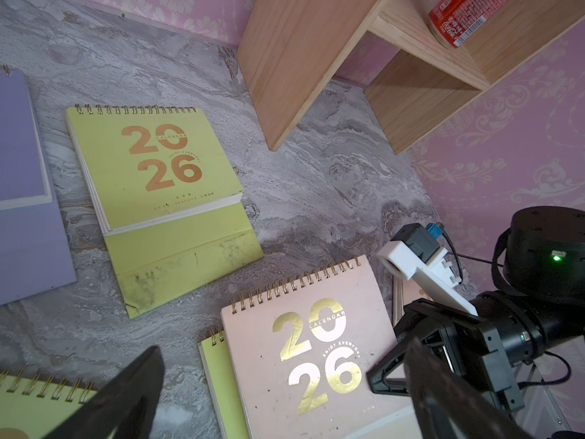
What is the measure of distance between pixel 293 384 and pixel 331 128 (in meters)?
0.448

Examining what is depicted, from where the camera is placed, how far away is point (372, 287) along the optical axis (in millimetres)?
242

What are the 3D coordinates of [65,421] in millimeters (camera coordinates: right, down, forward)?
(-57, 48, 61)

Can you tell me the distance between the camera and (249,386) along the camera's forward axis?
214 mm

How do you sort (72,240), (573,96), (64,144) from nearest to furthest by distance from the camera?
(72,240) → (64,144) → (573,96)

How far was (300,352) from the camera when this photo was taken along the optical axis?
22.7 centimetres

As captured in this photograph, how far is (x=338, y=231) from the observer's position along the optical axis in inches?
16.28

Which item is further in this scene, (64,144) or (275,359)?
(64,144)

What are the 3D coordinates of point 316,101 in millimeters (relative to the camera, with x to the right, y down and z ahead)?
(51, -240, 533)

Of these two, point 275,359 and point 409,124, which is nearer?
point 275,359

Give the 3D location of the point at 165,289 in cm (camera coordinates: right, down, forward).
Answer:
(-12.6, 6.4, 24.0)

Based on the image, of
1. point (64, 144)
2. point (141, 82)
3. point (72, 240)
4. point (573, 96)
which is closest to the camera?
point (72, 240)

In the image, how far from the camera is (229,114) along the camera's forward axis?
38.5 cm

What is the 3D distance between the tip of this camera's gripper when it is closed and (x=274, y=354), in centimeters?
14.4

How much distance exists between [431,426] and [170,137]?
0.332 meters

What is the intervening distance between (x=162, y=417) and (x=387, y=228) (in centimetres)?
43.4

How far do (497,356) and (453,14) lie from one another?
1.299 feet

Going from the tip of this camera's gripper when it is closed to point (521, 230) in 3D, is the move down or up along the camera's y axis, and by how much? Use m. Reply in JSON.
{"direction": "up", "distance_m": 0.040}

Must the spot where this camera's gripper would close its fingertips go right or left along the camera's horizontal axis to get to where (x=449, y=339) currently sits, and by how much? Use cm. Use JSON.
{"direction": "right", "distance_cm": 13.9}

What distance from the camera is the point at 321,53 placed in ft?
0.951

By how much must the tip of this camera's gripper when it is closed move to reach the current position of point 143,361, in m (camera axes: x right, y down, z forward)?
(-0.048, -0.004, -0.013)

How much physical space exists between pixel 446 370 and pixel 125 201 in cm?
27.8

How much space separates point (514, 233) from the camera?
22.5 cm

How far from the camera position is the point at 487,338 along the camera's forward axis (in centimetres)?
19.8

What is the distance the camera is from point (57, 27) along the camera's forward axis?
0.289 m

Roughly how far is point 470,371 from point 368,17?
317mm

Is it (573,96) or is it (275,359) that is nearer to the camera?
(275,359)
